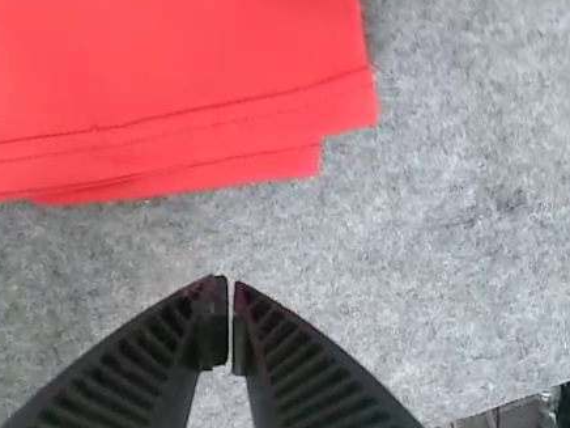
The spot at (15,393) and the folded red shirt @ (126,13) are 17 cm apart.
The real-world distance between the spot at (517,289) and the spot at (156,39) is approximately 20 cm.
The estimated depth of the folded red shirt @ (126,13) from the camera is 19 cm.
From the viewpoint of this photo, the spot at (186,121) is 20 cm away.
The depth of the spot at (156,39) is 19 cm.
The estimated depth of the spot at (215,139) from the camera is 21 cm.
